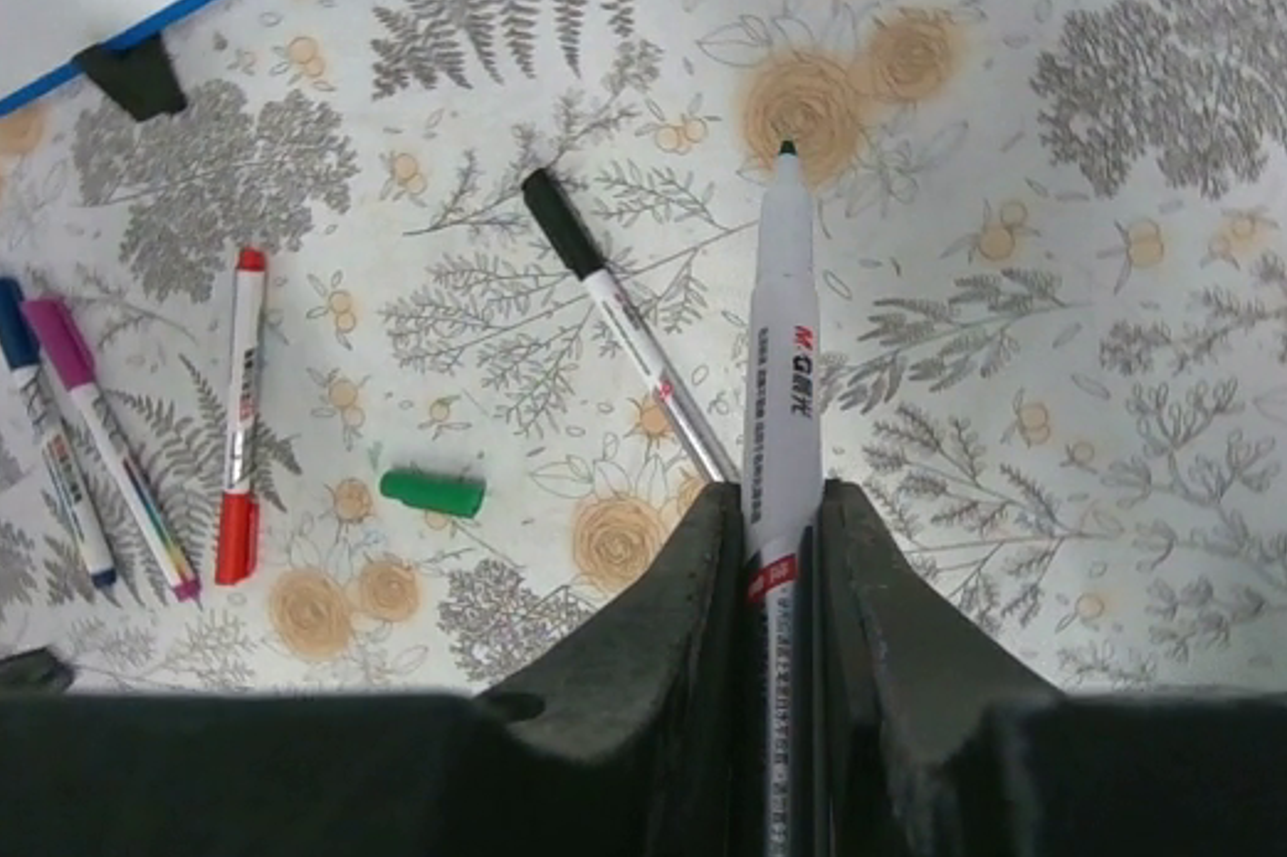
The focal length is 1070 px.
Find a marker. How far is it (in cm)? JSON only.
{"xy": [48, 314], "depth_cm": 44.2}
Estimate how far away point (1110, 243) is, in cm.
34.8
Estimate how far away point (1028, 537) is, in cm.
37.1
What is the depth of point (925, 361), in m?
0.37
